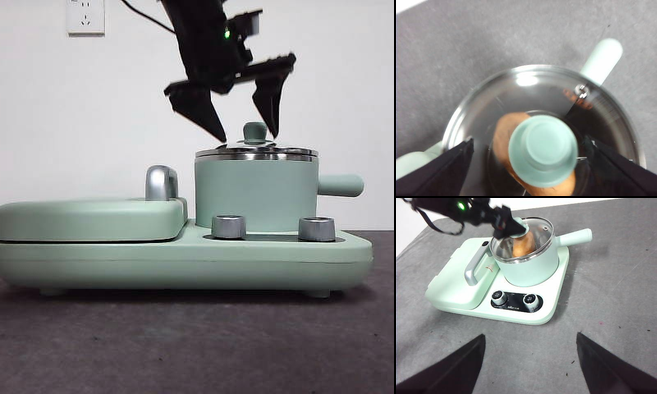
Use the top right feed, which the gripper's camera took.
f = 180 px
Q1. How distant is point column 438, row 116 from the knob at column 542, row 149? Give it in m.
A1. 0.253

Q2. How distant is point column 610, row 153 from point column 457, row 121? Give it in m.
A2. 0.119

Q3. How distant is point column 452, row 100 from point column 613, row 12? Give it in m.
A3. 0.375

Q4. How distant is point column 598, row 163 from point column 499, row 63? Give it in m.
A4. 0.285

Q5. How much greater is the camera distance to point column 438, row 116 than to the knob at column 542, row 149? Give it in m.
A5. 0.197

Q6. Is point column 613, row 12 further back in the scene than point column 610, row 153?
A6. Yes.

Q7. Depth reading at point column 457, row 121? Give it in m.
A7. 0.157

